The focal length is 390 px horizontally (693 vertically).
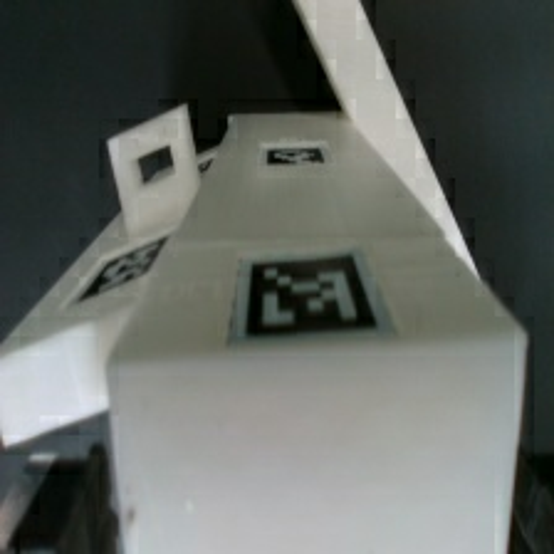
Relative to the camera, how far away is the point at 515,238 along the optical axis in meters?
0.221

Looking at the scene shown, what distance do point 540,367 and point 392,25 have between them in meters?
0.147

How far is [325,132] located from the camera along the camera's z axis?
0.492 ft

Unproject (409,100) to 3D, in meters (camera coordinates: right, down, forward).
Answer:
(0.068, -0.051, 0.208)

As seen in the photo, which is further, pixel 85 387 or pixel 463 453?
pixel 85 387

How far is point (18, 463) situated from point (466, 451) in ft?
0.881

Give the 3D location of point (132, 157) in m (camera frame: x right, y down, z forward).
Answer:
(-0.067, -0.029, 0.177)

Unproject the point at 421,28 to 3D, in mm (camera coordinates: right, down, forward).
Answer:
(72, -71, 201)

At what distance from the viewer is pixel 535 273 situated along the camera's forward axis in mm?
225

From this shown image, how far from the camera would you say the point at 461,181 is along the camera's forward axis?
0.216 m

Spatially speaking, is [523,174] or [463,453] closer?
[463,453]

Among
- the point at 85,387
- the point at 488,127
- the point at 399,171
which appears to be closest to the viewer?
the point at 85,387

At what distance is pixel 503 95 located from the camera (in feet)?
0.682

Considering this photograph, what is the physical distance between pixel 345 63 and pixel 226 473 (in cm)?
13.6

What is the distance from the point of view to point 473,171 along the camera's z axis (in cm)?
21.5

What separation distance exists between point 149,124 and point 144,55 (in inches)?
1.53

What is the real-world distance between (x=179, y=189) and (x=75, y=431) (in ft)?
0.420

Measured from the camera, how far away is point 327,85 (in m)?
0.206

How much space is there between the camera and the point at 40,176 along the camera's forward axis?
21.2 centimetres

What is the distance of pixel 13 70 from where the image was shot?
202 millimetres

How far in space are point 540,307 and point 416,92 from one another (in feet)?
0.345

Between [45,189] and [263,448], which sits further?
[45,189]

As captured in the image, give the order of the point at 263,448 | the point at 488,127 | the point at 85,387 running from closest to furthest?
1. the point at 263,448
2. the point at 85,387
3. the point at 488,127
